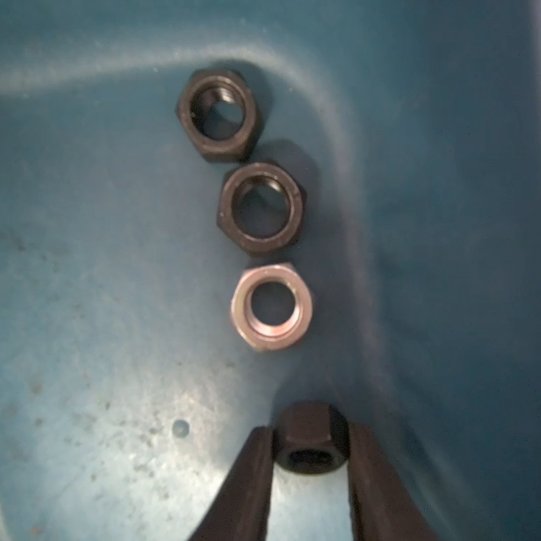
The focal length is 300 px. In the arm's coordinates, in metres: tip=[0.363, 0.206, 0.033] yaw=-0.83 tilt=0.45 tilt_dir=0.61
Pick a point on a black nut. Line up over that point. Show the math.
Black nut: at (312, 431)
Going straight down, the gripper lands at: (314, 448)
Error right in the image: about -0.002 m
Error up in the image: about 0.011 m
Image right, in the arm's axes = (cos(yaw), sin(yaw)) = (cos(-0.83), sin(-0.83)) = (0.675, -0.738)
Image up, in the arm's axes = (-sin(yaw), cos(yaw)) = (0.738, 0.675)
Move = error right * image right + error up * image up = -0.002 * (0.675, -0.738) + 0.011 * (0.738, 0.675) = (0.007, 0.009) m
New position = tip + move = (0.363, 0.206) + (0.007, 0.009) = (0.370, 0.215) m
Length of the move = sqrt(0.007^2 + 0.009^2) = 0.011 m
Lined up before moving (within 0.02 m)? 0.011 < 0.02, so yes
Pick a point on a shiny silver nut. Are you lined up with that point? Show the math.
Shiny silver nut: at (267, 336)
Going straight down, the gripper lands at: (314, 448)
Error right in the image: about -0.014 m
Error up in the image: about 0.033 m
Image right, in the arm's axes = (cos(yaw), sin(yaw)) = (cos(-0.83), sin(-0.83)) = (0.675, -0.738)
Image up, in the arm's axes = (-sin(yaw), cos(yaw)) = (0.738, 0.675)
Move = error right * image right + error up * image up = -0.014 * (0.675, -0.738) + 0.033 * (0.738, 0.675) = (0.015, 0.033) m
New position = tip + move = (0.363, 0.206) + (0.015, 0.033) = (0.378, 0.239) m
Length of the move = sqrt(0.015^2 + 0.033^2) = 0.036 m
Lined up (within 0.02 m)? 0.036 >= 0.02, so no
